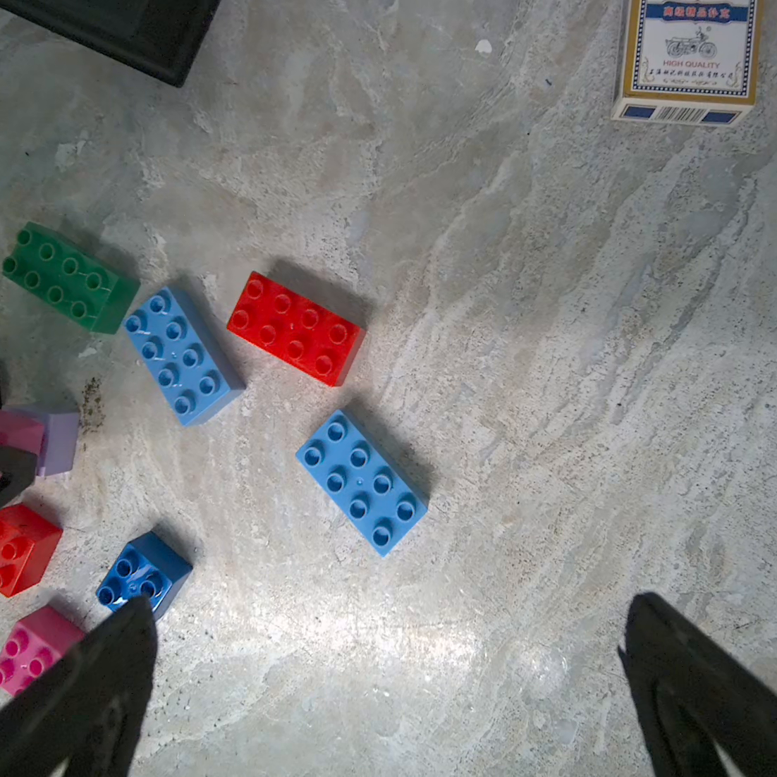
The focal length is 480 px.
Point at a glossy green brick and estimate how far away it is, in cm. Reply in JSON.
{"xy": [49, 267], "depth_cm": 25.4}
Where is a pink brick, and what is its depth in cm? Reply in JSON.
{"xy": [39, 640], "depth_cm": 24.2}
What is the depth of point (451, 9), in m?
0.26
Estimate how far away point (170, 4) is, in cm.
24.7
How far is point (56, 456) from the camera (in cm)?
25.1
